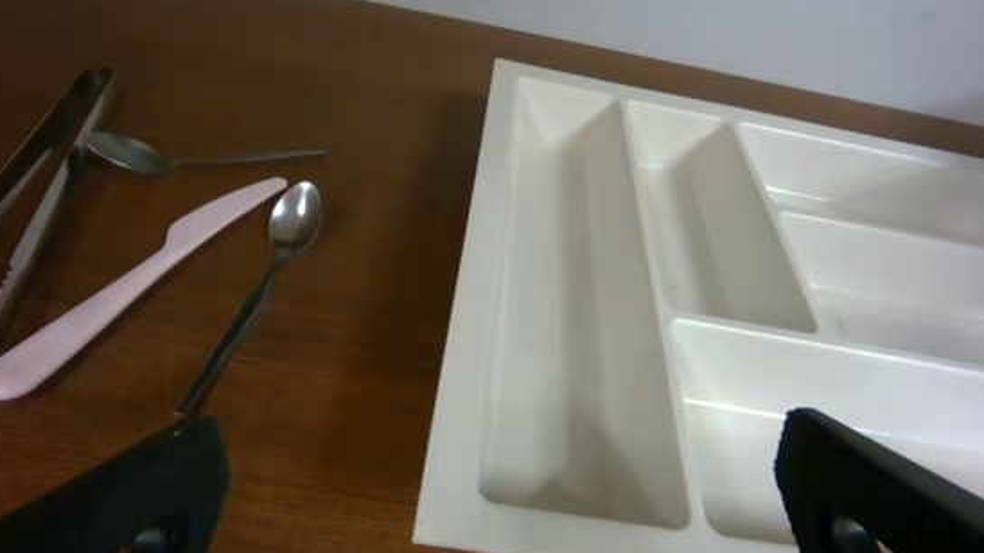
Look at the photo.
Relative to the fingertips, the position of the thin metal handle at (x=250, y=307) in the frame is higher.
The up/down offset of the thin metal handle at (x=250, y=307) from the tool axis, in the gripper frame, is 3 inches down.
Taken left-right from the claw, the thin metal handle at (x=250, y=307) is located 5 inches to the left.
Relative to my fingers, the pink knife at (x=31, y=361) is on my left.
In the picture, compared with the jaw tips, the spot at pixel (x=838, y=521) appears lower.
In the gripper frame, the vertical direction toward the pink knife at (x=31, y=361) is down.
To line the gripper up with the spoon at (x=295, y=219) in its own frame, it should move 4 inches to the left and 2 inches down.
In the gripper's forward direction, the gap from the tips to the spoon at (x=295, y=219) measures 8 inches.
